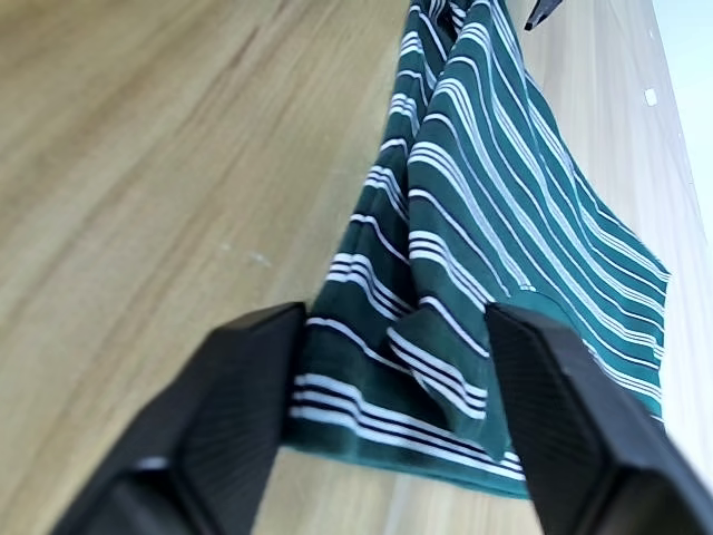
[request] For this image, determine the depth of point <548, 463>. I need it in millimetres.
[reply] I'd estimate 68mm.
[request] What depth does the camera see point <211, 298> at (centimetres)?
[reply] Point <211, 298> sits about 10.3cm away.
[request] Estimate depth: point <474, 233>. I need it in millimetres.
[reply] The depth is 153mm.
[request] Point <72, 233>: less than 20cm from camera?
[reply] Yes
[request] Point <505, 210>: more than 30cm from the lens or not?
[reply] No
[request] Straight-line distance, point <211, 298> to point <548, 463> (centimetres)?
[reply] Best guess: 9.6cm.
